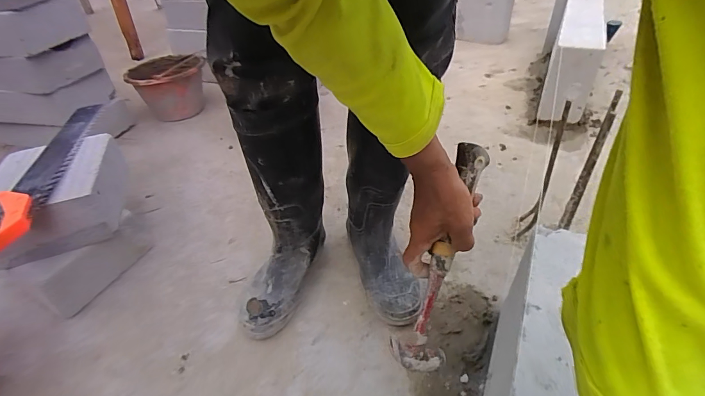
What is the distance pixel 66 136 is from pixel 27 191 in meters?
0.228

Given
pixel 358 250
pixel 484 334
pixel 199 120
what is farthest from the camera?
pixel 199 120

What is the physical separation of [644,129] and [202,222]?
2.660ft

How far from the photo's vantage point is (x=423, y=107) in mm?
386

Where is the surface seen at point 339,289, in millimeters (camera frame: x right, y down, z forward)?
(-25, 162, 679)

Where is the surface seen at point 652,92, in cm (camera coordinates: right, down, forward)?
(12.8, -4.5, 17.1)

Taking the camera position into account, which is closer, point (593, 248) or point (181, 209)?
point (593, 248)

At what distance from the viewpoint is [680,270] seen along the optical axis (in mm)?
165

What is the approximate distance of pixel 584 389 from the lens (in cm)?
21.4

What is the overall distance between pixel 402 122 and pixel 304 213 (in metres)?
0.279

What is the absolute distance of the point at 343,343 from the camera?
59.3cm

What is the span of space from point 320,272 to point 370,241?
0.140m

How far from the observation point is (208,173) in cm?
95.9

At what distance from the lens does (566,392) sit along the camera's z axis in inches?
12.91

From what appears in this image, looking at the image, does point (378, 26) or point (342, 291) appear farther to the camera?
point (342, 291)

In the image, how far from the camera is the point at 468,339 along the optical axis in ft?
1.940

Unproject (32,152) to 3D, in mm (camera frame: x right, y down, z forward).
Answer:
(-636, -91, 710)

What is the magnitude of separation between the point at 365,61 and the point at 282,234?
0.346 meters

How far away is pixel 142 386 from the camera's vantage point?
0.562m

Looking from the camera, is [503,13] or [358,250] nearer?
[358,250]

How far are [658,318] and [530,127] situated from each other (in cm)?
100.7

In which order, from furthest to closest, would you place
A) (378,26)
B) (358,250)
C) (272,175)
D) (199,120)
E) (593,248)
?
(199,120)
(358,250)
(272,175)
(378,26)
(593,248)

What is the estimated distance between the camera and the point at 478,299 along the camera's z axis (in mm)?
649
